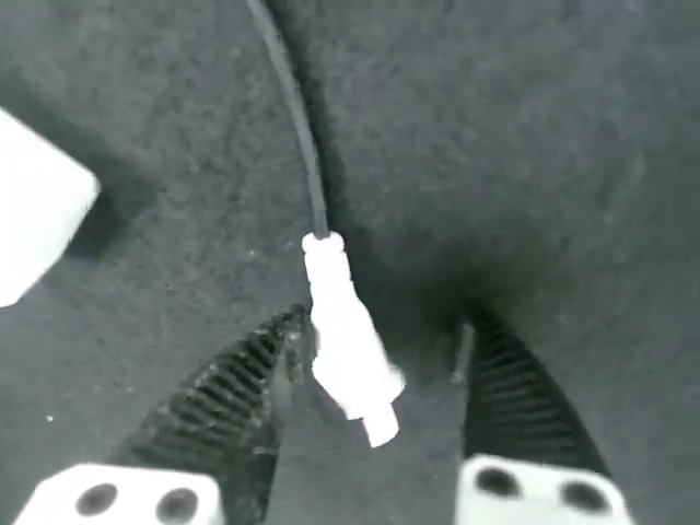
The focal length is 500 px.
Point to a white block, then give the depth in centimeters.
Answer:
[33,212], 9.9 centimeters

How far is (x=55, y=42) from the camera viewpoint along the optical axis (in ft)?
0.308

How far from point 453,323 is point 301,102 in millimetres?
64

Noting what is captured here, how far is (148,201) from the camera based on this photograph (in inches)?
4.38

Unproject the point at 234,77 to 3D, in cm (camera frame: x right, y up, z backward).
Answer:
(-2.1, 3.4, -9.5)

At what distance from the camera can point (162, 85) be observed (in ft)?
0.318

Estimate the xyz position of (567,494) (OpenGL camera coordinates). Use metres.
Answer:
(0.033, -0.036, -0.074)

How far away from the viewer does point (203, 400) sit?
0.313ft

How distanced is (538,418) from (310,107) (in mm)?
72

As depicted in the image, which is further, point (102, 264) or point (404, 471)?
point (404, 471)

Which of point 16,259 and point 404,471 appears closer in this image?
point 16,259

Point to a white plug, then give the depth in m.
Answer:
(348, 353), 0.118 m

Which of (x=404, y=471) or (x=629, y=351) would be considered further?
(x=404, y=471)

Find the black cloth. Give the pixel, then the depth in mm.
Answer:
(526, 132), 96 mm

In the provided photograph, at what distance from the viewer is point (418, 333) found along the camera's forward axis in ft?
0.412

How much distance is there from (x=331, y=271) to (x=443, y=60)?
0.161ft

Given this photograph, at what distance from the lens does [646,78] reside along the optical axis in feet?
0.291

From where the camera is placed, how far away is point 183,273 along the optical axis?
0.122 m

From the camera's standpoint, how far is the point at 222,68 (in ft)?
0.309

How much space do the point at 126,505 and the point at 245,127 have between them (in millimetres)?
69
